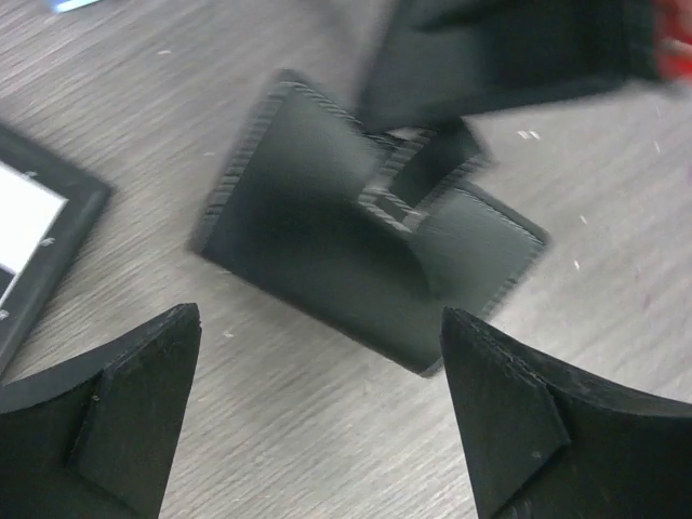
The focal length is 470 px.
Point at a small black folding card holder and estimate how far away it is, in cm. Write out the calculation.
Location: (348, 221)
Opposite edges: (241, 140), (511, 287)
Size in the image = √((511 - 241)² + (287 - 140)²) = 307 px
Real size ≈ 9.9 cm
Depth = focal length · real size / size in the image = 470 · 9.9 / 307 = 15.2 cm
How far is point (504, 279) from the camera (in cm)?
15.2
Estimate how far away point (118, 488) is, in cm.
9.3
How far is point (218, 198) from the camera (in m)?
0.155
